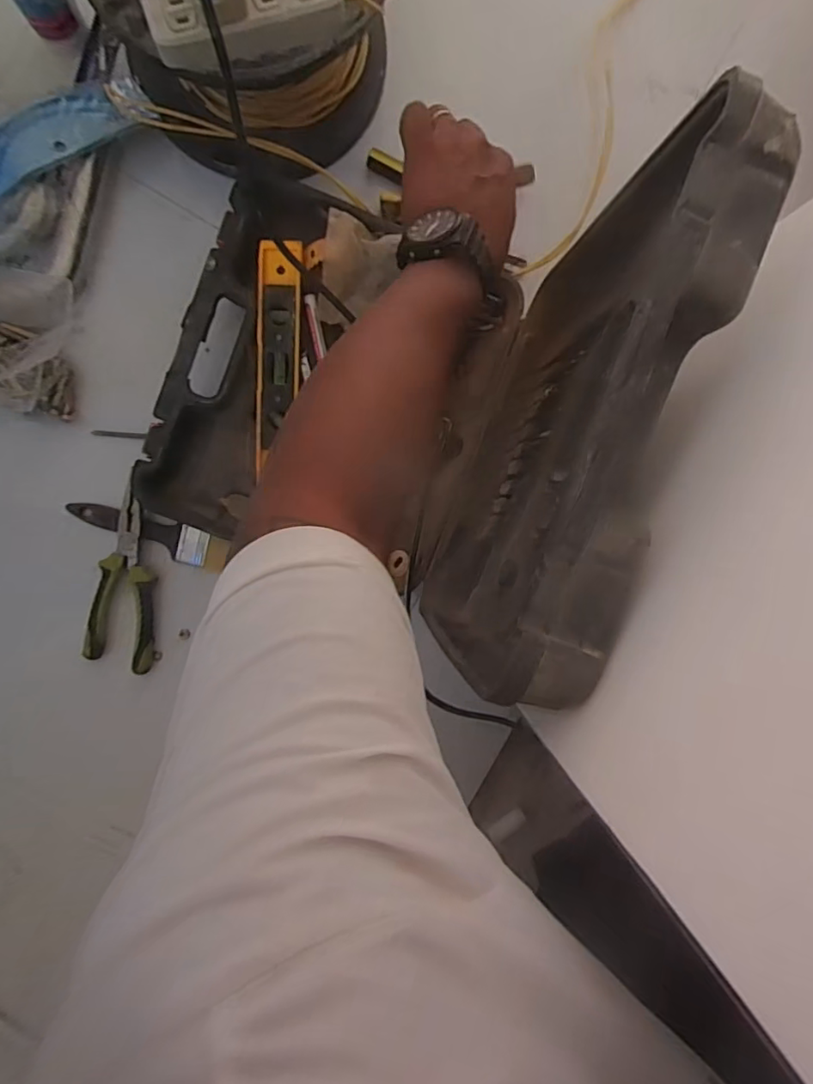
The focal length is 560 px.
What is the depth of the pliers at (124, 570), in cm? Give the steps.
Edges: (131, 471), (131, 671)
Real size across the view ≈ 20.3 cm
Size in the image = 671 − 471 = 200 px
Distance = focal length × real size / size in the image = 560 × 20.3 / 200 = 56.8 cm
